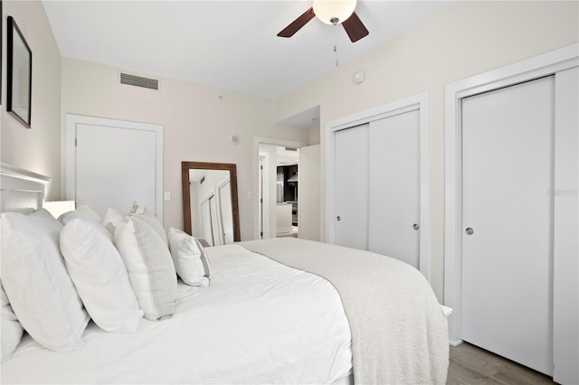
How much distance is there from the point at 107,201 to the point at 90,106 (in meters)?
1.08

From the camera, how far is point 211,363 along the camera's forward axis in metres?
1.02

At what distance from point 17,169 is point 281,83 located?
313 cm

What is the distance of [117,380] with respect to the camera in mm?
871

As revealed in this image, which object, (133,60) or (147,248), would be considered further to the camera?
(133,60)

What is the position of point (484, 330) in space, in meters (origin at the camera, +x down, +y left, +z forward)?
(1.06, -1.49, 2.18)

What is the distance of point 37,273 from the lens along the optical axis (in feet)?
2.77

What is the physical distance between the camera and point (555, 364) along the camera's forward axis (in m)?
1.77

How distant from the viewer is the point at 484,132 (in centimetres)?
216

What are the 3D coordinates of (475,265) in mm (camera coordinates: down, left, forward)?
(570, -1454, 2223)

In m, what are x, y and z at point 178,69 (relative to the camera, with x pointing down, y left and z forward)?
(-1.47, 1.32, 3.37)

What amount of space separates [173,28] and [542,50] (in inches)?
111

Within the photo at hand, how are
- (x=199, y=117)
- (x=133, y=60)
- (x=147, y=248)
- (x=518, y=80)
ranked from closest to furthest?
(x=147, y=248) → (x=518, y=80) → (x=133, y=60) → (x=199, y=117)

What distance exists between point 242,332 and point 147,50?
299cm

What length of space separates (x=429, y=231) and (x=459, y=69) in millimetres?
1333

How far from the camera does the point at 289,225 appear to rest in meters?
8.37

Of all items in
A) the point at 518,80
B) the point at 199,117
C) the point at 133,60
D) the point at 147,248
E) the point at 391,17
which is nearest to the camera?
the point at 147,248

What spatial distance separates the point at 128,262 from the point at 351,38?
7.33 ft

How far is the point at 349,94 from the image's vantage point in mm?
3217

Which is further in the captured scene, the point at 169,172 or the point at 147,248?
the point at 169,172

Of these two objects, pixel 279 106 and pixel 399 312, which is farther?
pixel 279 106

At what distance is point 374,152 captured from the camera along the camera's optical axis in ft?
9.91

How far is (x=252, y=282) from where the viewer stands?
151 centimetres
